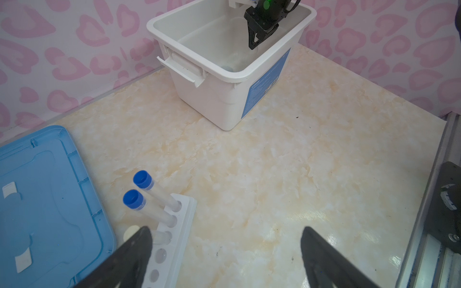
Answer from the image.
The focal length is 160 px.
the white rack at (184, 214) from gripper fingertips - 19 cm
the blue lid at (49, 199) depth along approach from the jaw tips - 17 cm
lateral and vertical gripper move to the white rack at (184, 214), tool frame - Left 6 cm / down 12 cm
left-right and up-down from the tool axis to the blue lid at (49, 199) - Left 33 cm / down 14 cm
